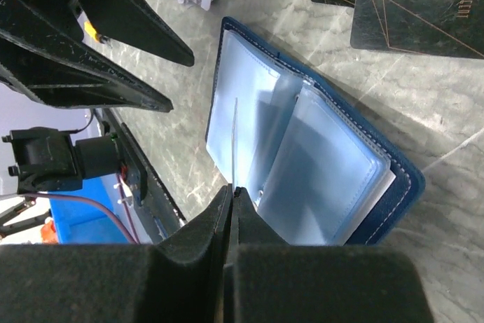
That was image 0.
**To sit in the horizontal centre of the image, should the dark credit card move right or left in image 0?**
Left

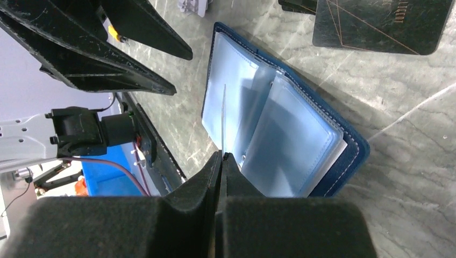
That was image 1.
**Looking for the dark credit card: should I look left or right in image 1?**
Right

